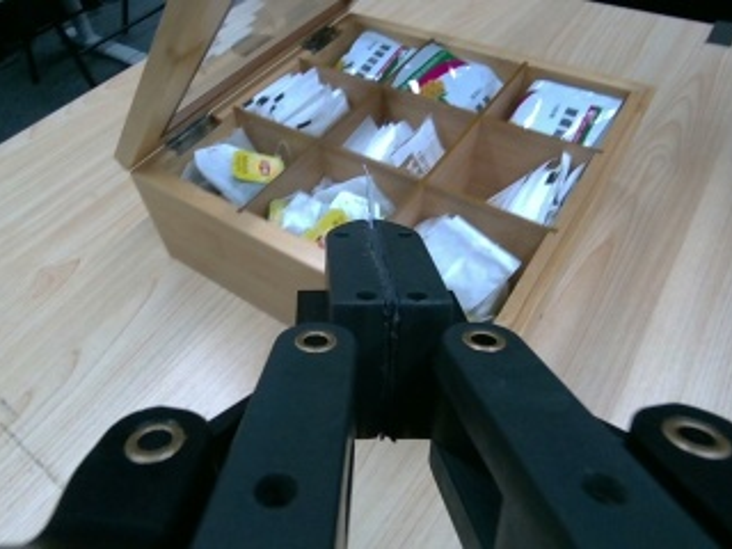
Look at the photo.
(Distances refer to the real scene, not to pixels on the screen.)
Input: What's the spatial distance between the point at 234,117 and the point at 641,367? Use a full sentence.
Output: A string stretched from the point at 234,117 to the point at 641,367 would measure 28.3 cm.
Input: distance from camera to the point at 641,367? Use a full sentence.
Output: In this image, the depth of the point at 641,367 is roughly 27.9 cm.
Input: Need depth of the point at 465,456 from the camera. Use a full sentence.
Output: The z-distance from the camera to the point at 465,456 is 7.6 cm.
Input: camera distance: the point at 653,122 less than the point at 234,117? Reply YES or NO.
Output: NO
Input: The point at 465,456 is how far from the point at 653,122? Use a full sentence.
Output: The real-world distance between the point at 653,122 and the point at 465,456 is approximately 43.1 cm.
